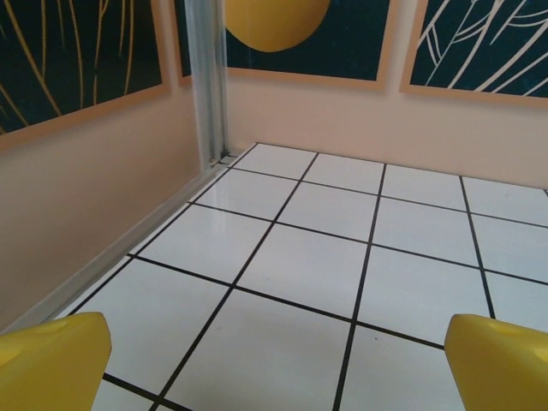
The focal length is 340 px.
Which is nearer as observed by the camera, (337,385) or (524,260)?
(337,385)

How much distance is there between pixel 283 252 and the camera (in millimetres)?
319

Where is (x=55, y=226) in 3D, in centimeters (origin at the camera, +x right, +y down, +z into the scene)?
(-20.1, 1.8, 31.1)

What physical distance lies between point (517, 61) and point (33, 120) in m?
0.498

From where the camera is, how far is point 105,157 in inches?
14.10

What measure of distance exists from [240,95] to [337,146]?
0.553 feet

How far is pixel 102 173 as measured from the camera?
1.168ft

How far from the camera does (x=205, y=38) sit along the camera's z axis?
46.6 cm

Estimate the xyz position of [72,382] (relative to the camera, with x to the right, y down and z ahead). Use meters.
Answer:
(-0.047, 0.041, 0.079)

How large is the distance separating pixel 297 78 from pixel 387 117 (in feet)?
0.447

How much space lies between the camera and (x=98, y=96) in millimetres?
339

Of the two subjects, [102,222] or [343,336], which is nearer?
[343,336]

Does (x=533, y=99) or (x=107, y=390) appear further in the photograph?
(x=533, y=99)

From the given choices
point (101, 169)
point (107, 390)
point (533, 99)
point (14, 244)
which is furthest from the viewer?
point (533, 99)

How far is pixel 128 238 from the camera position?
0.338 meters

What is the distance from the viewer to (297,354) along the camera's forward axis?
227 millimetres

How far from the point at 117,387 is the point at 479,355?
204 mm

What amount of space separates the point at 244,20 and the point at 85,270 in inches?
14.74

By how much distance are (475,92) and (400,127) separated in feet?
0.310

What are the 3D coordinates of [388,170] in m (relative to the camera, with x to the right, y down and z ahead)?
(0.161, -0.051, 0.469)

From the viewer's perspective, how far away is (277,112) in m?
0.511

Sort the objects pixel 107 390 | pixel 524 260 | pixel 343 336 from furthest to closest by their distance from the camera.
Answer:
pixel 524 260
pixel 343 336
pixel 107 390

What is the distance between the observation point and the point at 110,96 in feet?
1.158
